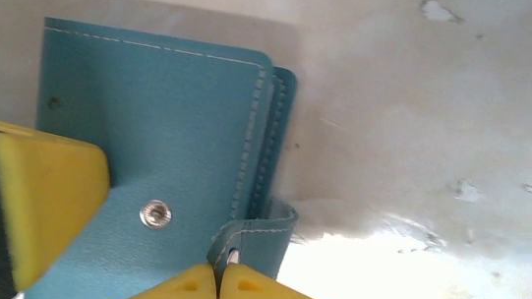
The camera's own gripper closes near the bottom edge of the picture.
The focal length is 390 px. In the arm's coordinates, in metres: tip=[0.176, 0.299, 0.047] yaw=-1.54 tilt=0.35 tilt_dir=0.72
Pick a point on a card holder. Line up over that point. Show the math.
Card holder: at (188, 116)
Where the gripper would land: (228, 264)
Error right in the image: about -0.014 m
Error up in the image: about 0.038 m
Image right, in the arm's axes = (cos(yaw), sin(yaw)) = (cos(-1.54), sin(-1.54)) = (0.031, -1.000)
Image up, in the arm's axes = (-sin(yaw), cos(yaw)) = (1.000, 0.031)
Move = error right * image right + error up * image up = -0.014 * (0.031, -1.000) + 0.038 * (1.000, 0.031) = (0.038, 0.015) m
New position = tip + move = (0.176, 0.299) + (0.038, 0.015) = (0.214, 0.314) m
Length of the move = sqrt(0.038^2 + 0.015^2) = 0.041 m
Already lined up (within 0.02 m)? 0.041 >= 0.02, so no
